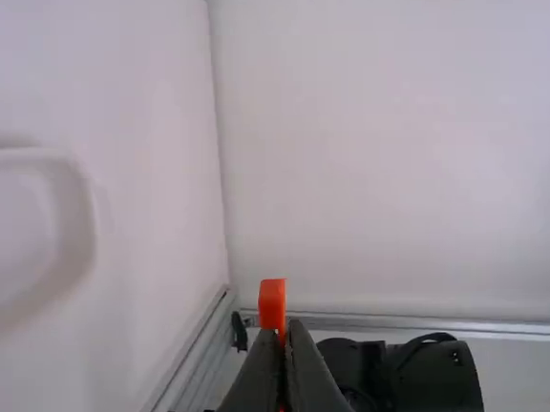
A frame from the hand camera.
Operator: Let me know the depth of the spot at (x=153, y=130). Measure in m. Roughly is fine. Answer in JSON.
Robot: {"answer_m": 0.60}
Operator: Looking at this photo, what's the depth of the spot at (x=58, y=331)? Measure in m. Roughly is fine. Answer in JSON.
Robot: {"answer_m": 0.39}
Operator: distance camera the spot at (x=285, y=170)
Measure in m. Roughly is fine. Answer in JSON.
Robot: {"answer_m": 0.91}
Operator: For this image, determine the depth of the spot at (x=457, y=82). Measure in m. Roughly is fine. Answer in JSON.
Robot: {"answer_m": 0.80}
